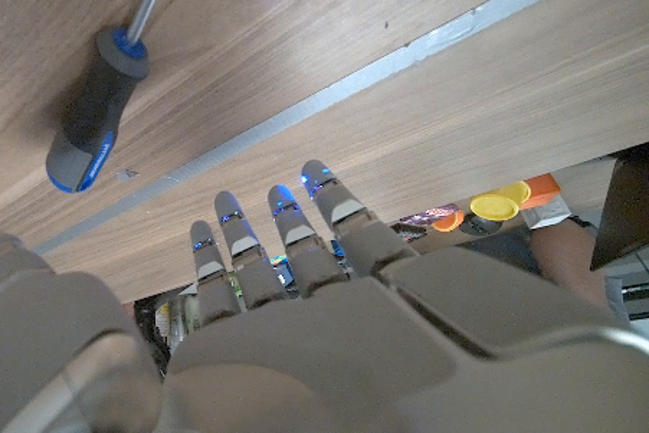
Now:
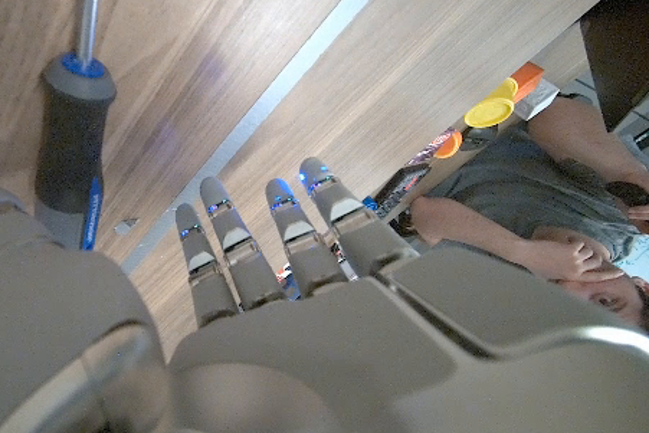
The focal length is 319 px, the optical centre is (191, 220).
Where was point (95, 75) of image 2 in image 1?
[135, 56]
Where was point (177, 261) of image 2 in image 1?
[161, 221]
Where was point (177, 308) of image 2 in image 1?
[149, 260]
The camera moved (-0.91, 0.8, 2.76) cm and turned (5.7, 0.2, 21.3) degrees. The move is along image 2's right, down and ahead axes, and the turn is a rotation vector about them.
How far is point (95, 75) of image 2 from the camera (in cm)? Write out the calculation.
Same point in image 1: (135, 56)
Lens distortion: small, but non-square pixels can throw off triangulation
Estimated depth ~ 11.1 cm
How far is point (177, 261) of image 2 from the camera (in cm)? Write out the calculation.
Same point in image 1: (161, 221)
Lens distortion: small
Without the rotation = (161, 221) rotated by (-5.7, -0.2, -21.3) degrees = (168, 263)
Disparity in x = 168 - 177 = -9 px, too small to triangulate
Estimated depth ~ 25.0 cm
